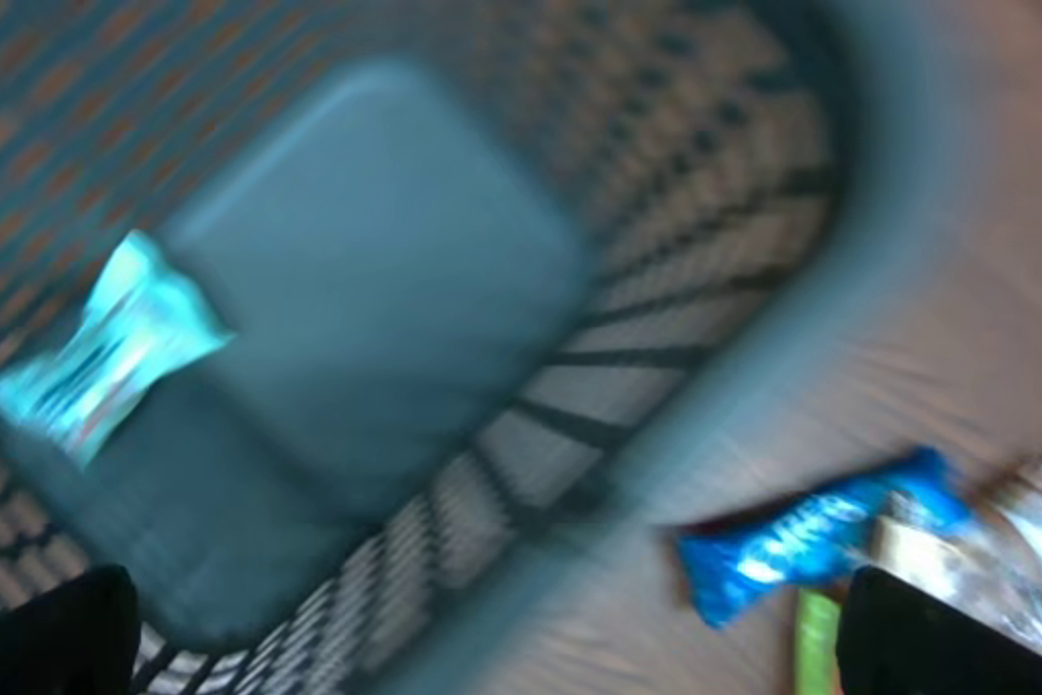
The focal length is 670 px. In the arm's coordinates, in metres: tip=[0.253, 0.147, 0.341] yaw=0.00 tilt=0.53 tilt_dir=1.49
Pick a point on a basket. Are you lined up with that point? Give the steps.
Basket: at (528, 215)
Spot straight below the gripper: (454, 462)
Offset right in the picture ≈ 0.046 m
Offset up in the picture ≈ 0.157 m
Picture right, in the arm's axes = (cos(yaw), sin(yaw)) = (cos(0.00), sin(0.00)) = (1.000, 0.000)
Picture up, in the arm's axes = (-sin(yaw), cos(yaw)) = (0.000, 1.000)
Move = offset right × picture right + offset up × picture up = 0.046 × (1.000, 0.000) + 0.157 × (0.000, 1.000) = (0.046, 0.157) m
Target = tip + move = (0.253, 0.147) + (0.046, 0.157) = (0.299, 0.304) m
Length of the move = √(0.046² + 0.157²) = 0.164 m
Lined up (within 0.02 m)? 0.164 ≥ 0.02, so no
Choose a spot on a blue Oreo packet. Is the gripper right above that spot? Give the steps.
Blue Oreo packet: at (791, 550)
Spot straight below the gripper: (454, 462)
Offset right in the picture ≈ 0.210 m
Offset up in the picture ≈ -0.054 m
Picture right, in the arm's axes = (cos(yaw), sin(yaw)) = (cos(0.00), sin(0.00)) = (1.000, 0.000)
Picture up, in the arm's axes = (-sin(yaw), cos(yaw)) = (0.000, 1.000)
Move = offset right × picture right + offset up × picture up = 0.210 × (1.000, 0.000) + (-0.054) × (0.000, 1.000) = (0.210, -0.054) m
Target = tip + move = (0.253, 0.147) + (0.210, -0.054) = (0.463, 0.093) m
Length of the move = √(0.210² + (-0.054)²) = 0.217 m
Lined up (within 0.02 m)? 0.217 ≥ 0.02, so no
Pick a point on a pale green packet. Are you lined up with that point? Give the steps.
Pale green packet: at (64, 395)
Spot straight below the gripper: (454, 462)
Offset right in the picture ≈ -0.225 m
Offset up in the picture ≈ 0.038 m
Picture right, in the arm's axes = (cos(yaw), sin(yaw)) = (cos(0.00), sin(0.00)) = (1.000, 0.000)
Picture up, in the arm's axes = (-sin(yaw), cos(yaw)) = (0.000, 1.000)
Move = offset right × picture right + offset up × picture up = -0.225 × (1.000, 0.000) + 0.038 × (0.000, 1.000) = (-0.225, 0.038) m
Target = tip + move = (0.253, 0.147) + (-0.225, 0.038) = (0.028, 0.185) m
Length of the move = √((-0.225)² + 0.038²) = 0.228 m
Lined up (within 0.02 m)? 0.228 ≥ 0.02, so no
